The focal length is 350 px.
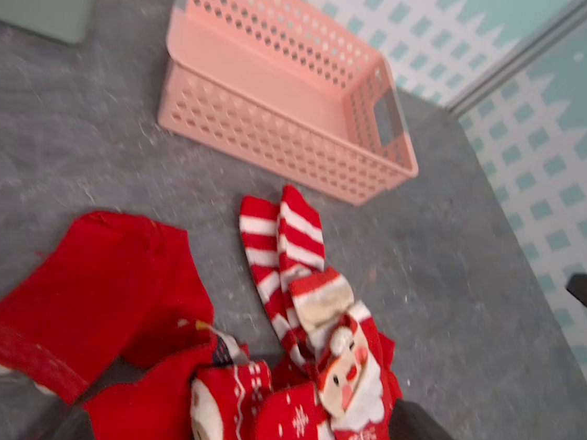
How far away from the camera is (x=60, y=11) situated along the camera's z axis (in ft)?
0.897

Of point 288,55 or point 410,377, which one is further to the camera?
point 288,55

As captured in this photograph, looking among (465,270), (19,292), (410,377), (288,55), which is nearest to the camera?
(19,292)

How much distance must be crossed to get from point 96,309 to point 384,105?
425 millimetres

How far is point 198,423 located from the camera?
8.10 inches

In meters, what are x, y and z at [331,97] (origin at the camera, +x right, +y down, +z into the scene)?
(0.052, -0.175, 0.557)

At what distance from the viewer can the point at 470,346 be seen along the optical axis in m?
0.481

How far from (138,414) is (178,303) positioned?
0.260 ft

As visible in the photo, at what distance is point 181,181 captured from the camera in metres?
0.323

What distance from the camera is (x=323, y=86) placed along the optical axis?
547mm

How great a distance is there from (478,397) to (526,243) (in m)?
0.417

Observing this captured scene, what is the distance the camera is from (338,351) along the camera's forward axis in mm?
283

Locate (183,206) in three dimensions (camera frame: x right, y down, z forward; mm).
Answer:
(-103, -12, 313)

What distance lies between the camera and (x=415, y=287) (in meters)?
0.469

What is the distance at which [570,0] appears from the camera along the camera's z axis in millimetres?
733

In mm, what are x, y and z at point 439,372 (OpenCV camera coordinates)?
(160, 162, 421)

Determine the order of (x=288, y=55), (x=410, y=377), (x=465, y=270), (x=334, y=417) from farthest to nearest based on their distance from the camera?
(x=465, y=270), (x=288, y=55), (x=410, y=377), (x=334, y=417)

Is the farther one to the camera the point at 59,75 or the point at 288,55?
the point at 288,55

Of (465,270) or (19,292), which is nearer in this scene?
(19,292)

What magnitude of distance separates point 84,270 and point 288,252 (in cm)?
17.4

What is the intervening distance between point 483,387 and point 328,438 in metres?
0.269

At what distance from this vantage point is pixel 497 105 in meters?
0.837

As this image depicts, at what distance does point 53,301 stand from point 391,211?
0.428m
